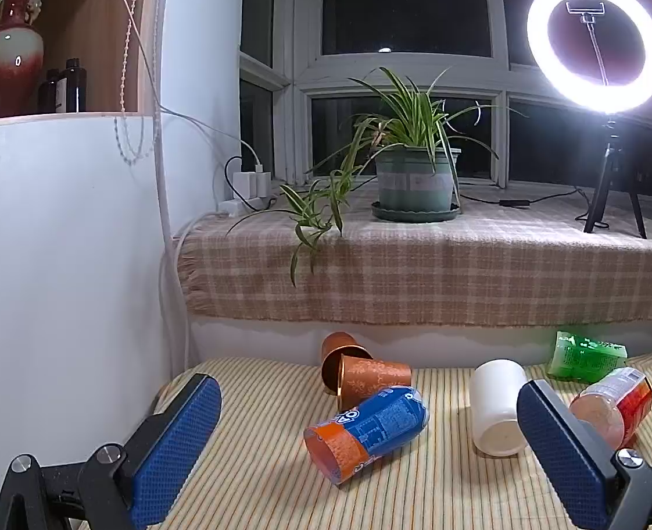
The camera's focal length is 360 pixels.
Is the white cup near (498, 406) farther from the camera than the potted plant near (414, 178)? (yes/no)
no
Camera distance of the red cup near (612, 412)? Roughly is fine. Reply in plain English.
Around 25 centimetres.
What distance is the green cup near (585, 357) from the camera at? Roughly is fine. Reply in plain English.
Roughly 38 centimetres.
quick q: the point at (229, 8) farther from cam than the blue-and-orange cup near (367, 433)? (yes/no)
yes
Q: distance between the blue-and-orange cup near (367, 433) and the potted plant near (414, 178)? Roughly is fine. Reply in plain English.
Estimated: 38 centimetres.
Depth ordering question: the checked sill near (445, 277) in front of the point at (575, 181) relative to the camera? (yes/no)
yes
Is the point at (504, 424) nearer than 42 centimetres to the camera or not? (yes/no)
yes
